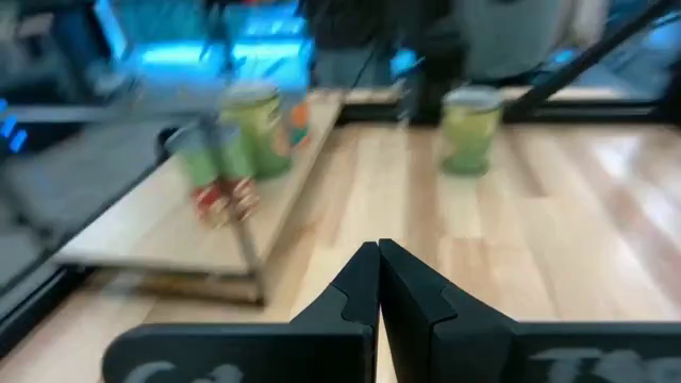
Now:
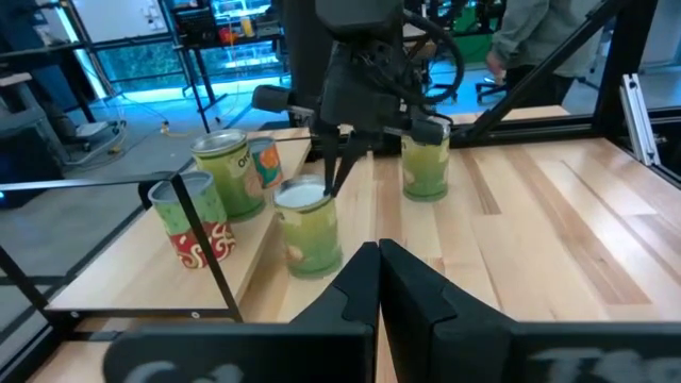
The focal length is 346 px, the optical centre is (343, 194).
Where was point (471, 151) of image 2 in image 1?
[516, 129]
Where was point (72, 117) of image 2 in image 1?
[91, 69]
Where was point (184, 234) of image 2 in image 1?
[207, 187]
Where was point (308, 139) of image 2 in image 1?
[338, 102]
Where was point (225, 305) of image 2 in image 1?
[243, 271]
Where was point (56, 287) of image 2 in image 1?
[67, 238]
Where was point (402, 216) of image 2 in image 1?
[438, 191]
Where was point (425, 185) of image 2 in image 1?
[466, 159]
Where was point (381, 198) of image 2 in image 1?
[415, 170]
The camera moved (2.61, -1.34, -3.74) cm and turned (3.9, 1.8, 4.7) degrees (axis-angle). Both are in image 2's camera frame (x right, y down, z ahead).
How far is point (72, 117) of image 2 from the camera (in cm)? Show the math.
In image 1: (91, 69)
Lens distortion: small
Corrected for the turn = (91, 69) rotated by (-3.9, -1.8, -4.7) degrees = (71, 114)
Parallax in y = 114 - 117 = -3 px, too small to triangulate
Depth ≈ 358.0 cm
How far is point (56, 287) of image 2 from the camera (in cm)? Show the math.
In image 1: (67, 238)
Lens distortion: small
Corrected for the turn = (67, 238) rotated by (-3.9, -1.8, -4.7) degrees = (51, 288)
Parallax in x = 51 - 56 = -5 px, too small to triangulate
Depth ≈ 167.4 cm
